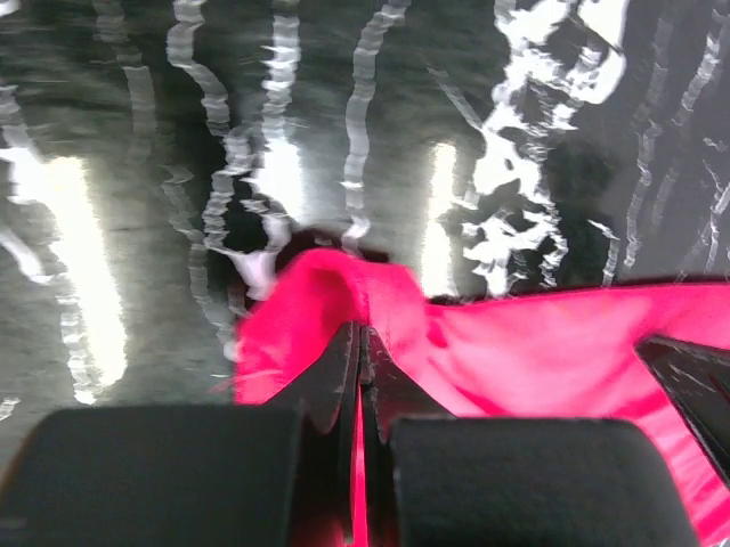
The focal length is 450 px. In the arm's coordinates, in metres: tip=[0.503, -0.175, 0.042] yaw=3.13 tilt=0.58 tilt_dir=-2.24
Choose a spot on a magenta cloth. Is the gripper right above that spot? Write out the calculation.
Magenta cloth: at (553, 356)
Where the gripper would land: (349, 320)
Offset right in the image ≈ 0.112 m
Offset up in the image ≈ -0.046 m
Image right, in the arm's axes = (cos(yaw), sin(yaw)) = (cos(3.13), sin(3.13)) = (-1.000, 0.012)
Image up, in the arm's axes = (-sin(yaw), cos(yaw)) = (-0.012, -1.000)
Move = offset right × image right + offset up × image up = 0.112 × (-1.000, 0.012) + (-0.046) × (-0.012, -1.000) = (-0.111, 0.047) m
Target = tip + move = (0.503, -0.175) + (-0.111, 0.047) = (0.392, -0.128) m
Distance to move = √((-0.111)² + 0.047²) = 0.121 m
Lined up (within 0.02 m)? 0.121 ≥ 0.02, so no
